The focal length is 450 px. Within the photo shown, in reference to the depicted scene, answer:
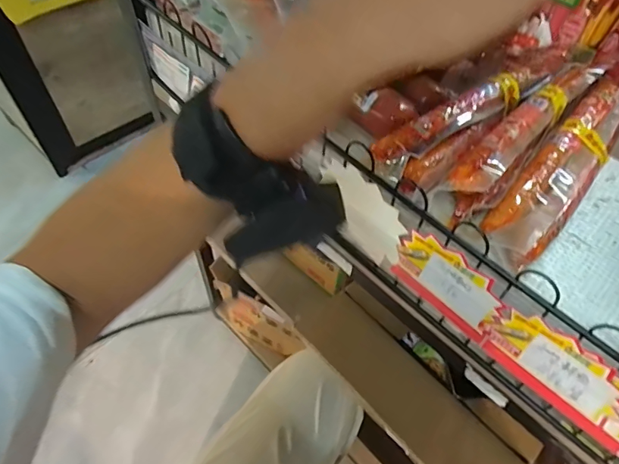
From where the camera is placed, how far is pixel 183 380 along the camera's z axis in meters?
1.160

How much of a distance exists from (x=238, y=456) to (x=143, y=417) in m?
0.688

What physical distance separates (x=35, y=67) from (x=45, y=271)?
4.789ft

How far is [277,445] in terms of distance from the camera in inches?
22.48

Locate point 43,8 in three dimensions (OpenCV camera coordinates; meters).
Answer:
(-0.751, -0.635, 1.326)

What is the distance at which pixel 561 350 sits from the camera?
326 millimetres

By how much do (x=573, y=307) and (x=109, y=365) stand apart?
4.008ft

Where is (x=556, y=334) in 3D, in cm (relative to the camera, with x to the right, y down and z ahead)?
(18.4, 7.7, 32.3)

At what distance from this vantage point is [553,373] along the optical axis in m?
0.335

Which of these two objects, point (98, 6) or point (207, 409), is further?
point (98, 6)

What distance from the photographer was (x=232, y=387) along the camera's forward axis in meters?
1.161

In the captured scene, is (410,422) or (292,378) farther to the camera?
(292,378)

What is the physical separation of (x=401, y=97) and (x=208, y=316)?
1.031 m

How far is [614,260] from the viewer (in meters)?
0.389

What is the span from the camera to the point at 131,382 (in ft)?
4.320

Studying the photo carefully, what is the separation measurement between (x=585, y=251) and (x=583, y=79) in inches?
7.45

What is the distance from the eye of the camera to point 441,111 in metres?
0.422

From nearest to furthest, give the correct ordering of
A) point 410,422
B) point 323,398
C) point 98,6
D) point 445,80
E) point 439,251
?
point 439,251, point 445,80, point 410,422, point 323,398, point 98,6

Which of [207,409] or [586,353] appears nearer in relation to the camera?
[586,353]

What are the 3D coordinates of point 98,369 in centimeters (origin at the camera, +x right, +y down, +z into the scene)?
(-56.4, 37.0, 125.5)

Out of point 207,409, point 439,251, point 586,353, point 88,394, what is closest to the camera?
point 586,353

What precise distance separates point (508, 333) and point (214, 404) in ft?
3.164

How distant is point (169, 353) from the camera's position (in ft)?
4.341
